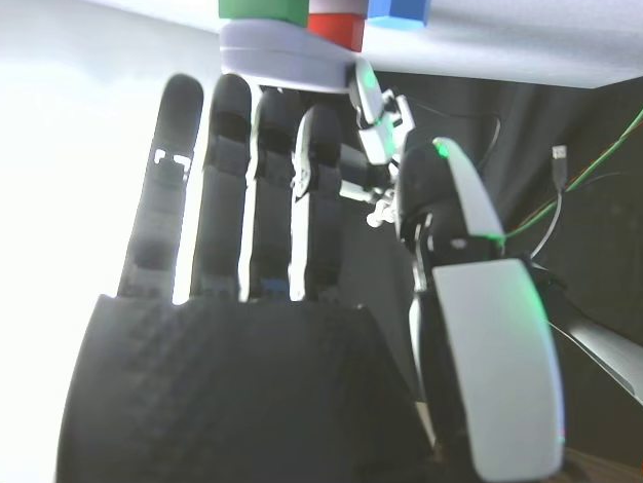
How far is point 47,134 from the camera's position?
46.9 centimetres

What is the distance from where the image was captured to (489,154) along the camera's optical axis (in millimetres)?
947

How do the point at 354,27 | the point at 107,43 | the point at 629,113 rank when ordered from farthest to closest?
1. the point at 629,113
2. the point at 107,43
3. the point at 354,27

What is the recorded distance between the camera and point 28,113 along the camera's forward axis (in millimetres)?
451

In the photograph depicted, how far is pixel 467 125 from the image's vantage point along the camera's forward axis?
0.954 meters

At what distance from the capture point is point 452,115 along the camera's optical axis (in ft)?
3.116

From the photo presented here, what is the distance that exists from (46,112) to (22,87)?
3.6 cm

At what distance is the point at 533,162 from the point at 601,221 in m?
0.244

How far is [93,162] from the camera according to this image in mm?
511

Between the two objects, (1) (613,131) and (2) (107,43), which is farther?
(1) (613,131)

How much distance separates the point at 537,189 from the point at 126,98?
97.3cm

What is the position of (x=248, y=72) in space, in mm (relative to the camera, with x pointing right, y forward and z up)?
(-57, 275, 131)

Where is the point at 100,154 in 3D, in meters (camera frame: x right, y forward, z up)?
(-0.327, 0.514, 0.128)

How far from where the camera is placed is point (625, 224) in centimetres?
87.2

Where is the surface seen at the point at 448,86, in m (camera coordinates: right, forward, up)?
(0.346, 0.948, 0.421)

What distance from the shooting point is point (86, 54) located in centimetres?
47.6

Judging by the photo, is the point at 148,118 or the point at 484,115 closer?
the point at 148,118

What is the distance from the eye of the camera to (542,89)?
864mm

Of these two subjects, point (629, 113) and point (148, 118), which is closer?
point (148, 118)

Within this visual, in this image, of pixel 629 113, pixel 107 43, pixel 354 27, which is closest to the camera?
pixel 354 27

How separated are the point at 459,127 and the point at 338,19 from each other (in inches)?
28.62

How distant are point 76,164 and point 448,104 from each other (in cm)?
88.1

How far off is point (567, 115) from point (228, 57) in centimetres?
92.1
